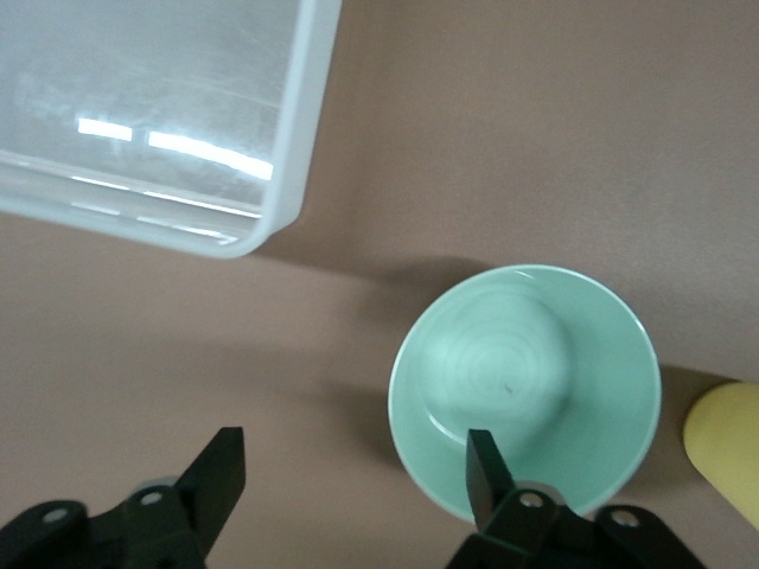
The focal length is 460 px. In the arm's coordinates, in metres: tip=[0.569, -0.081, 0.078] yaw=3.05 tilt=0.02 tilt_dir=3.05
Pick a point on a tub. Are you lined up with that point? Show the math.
Tub: pixel (279, 203)
Spot straight below the gripper: (360, 395)
Gap right in the picture ≈ -0.020 m
Gap up in the picture ≈ 0.091 m
Picture right, in the arm's axes = (cos(yaw), sin(yaw)) = (cos(3.05), sin(3.05)) = (-0.996, 0.091)
Picture up, in the arm's axes = (-sin(yaw), cos(yaw)) = (-0.091, -0.996)
Move = gap right × picture right + gap up × picture up = -0.020 × (-0.996, 0.091) + 0.091 × (-0.091, -0.996) = (0.012, -0.092) m
Goal = tip + move = (0.569, -0.081) + (0.012, -0.092) = (0.581, -0.173) m
Length of the move = √(0.012² + (-0.092)²) = 0.093 m
Lined up (within 0.02 m)? 0.093 ≥ 0.02, so no
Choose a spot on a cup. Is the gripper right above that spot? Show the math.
Cup: pixel (725, 445)
Spot straight below the gripper: (360, 395)
Gap right in the picture ≈ 0.176 m
Gap up in the picture ≈ -0.021 m
Picture right, in the arm's axes = (cos(yaw), sin(yaw)) = (cos(3.05), sin(3.05)) = (-0.996, 0.091)
Picture up, in the arm's axes = (-sin(yaw), cos(yaw)) = (-0.091, -0.996)
Move = gap right × picture right + gap up × picture up = 0.176 × (-0.996, 0.091) + (-0.021) × (-0.091, -0.996) = (-0.173, 0.037) m
Goal = tip + move = (0.569, -0.081) + (-0.173, 0.037) = (0.396, -0.044) m
Length of the move = √((-0.173)² + 0.037²) = 0.177 m
Lined up (within 0.02 m)? 0.177 ≥ 0.02, so no
